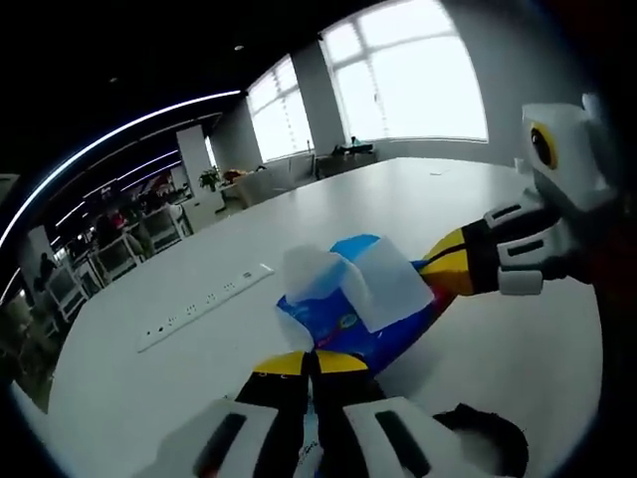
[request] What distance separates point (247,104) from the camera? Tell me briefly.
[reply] Maybe 3290 millimetres.
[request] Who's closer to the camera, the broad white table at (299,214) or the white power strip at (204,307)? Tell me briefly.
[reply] Should be the white power strip.
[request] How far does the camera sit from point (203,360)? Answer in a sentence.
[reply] That's 218 millimetres.
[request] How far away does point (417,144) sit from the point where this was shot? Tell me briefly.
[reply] Roughly 1695 millimetres from the viewpoint.
